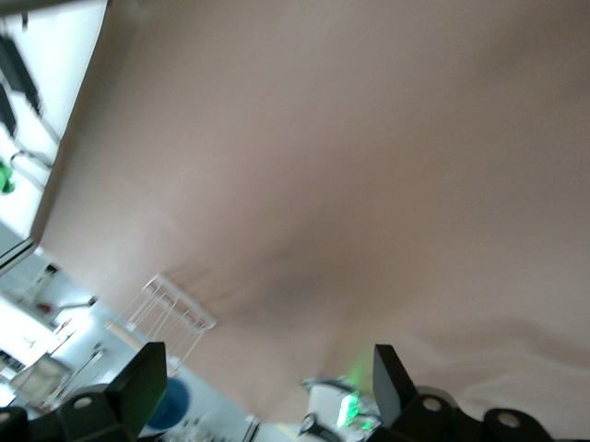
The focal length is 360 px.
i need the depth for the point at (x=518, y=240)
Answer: 52.0 cm.
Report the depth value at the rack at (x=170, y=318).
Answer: 114.6 cm.
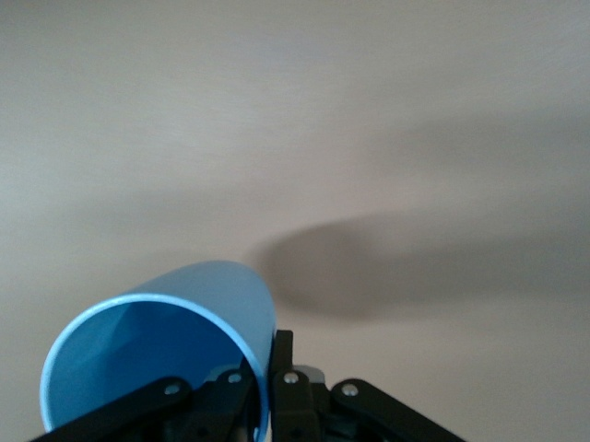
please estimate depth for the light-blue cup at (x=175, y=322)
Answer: 18.6 cm.
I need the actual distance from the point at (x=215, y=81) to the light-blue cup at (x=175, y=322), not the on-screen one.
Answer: 15.2 cm.
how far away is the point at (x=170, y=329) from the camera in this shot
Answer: 18.1 cm.
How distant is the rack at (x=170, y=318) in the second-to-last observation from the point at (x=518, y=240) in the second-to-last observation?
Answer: 100.4 cm.
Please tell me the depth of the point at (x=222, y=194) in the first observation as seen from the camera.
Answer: 71.3 cm.
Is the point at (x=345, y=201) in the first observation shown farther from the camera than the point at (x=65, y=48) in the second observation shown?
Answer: Yes.
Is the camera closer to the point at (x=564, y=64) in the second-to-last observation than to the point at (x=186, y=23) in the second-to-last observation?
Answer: Yes.
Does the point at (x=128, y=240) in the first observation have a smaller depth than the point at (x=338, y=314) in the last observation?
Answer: No.
